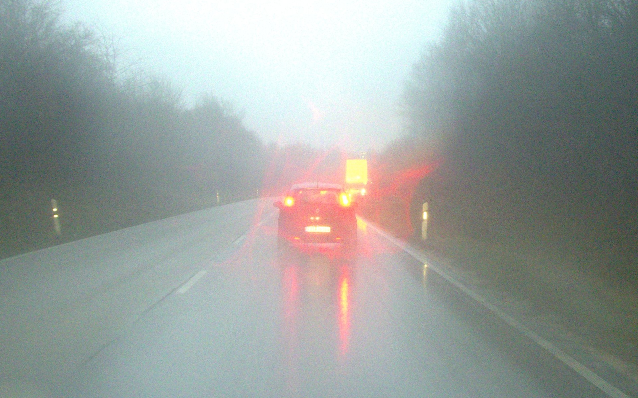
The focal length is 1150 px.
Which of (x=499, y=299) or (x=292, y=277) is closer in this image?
(x=499, y=299)

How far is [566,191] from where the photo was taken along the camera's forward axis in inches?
1590

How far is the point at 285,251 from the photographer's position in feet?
75.5

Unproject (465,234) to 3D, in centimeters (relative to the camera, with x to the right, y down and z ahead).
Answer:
(374, 90, 2936)

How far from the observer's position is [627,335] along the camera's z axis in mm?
11572

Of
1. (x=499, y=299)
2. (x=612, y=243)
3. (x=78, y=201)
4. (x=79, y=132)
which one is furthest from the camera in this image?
(x=79, y=132)

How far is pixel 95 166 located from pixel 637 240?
3127 cm

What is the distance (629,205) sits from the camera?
25.6 m

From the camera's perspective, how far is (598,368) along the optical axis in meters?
9.33

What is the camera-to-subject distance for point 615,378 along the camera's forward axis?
937 centimetres

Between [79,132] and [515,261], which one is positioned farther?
[79,132]

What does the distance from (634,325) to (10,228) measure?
23.3m

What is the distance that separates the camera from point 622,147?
28.8 m

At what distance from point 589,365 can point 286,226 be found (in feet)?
45.6

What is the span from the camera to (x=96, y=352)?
32.9 feet

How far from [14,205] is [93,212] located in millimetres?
6603

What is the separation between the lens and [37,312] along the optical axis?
1290cm

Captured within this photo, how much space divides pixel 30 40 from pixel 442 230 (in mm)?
21454

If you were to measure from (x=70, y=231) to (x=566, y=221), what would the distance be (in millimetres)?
18539

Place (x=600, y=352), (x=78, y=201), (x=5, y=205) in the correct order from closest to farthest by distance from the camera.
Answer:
(x=600, y=352)
(x=78, y=201)
(x=5, y=205)

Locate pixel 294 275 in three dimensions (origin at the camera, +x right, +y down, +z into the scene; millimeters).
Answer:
(-483, 1530, 23055)

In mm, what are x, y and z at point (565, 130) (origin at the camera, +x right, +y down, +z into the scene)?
(8885, -2433, 41422)

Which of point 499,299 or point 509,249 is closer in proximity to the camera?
point 499,299
